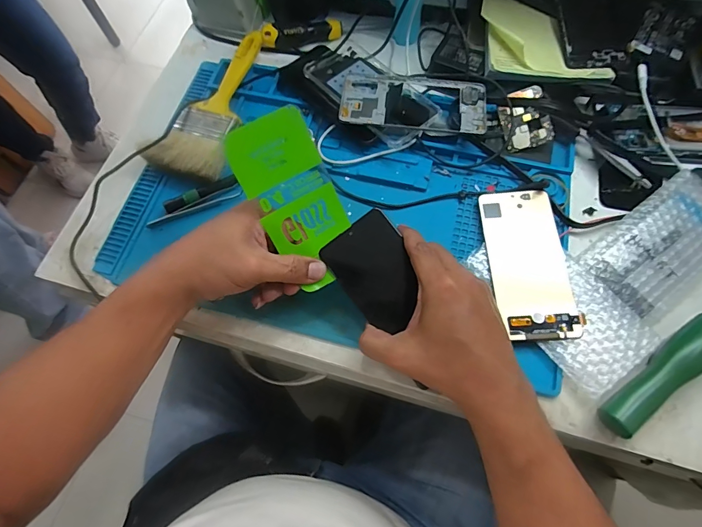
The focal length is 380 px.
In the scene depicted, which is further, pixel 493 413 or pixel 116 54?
pixel 116 54

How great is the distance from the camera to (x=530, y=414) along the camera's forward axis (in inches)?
11.04

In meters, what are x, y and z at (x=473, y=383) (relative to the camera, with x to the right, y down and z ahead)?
(0.091, 0.089, 0.284)

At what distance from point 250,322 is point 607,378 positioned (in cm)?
33.3

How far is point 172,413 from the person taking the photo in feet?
1.81

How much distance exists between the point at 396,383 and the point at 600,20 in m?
0.48

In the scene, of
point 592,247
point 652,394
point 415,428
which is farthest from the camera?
point 415,428

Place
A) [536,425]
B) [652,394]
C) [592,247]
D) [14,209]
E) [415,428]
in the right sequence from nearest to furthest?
[536,425] < [652,394] < [592,247] < [415,428] < [14,209]

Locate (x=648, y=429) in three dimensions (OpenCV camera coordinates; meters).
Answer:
(0.260, 0.145, 0.333)

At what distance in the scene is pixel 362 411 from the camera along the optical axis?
1050mm

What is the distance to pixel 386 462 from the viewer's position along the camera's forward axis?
0.51 metres

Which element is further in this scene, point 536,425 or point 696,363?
point 696,363

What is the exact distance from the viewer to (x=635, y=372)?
0.34m

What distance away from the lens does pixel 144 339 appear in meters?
0.32

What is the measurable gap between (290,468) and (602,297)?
1.289 ft

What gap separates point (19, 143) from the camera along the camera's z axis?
3.768 feet

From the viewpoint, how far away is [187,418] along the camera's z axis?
546 mm

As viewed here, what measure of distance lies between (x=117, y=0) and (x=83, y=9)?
0.28 metres

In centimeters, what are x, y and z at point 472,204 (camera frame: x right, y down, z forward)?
(13.3, -6.5, 41.8)

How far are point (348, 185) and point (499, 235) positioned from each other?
0.558 feet

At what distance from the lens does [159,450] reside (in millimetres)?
523

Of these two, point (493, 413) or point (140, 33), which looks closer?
point (493, 413)

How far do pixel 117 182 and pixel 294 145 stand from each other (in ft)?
0.77
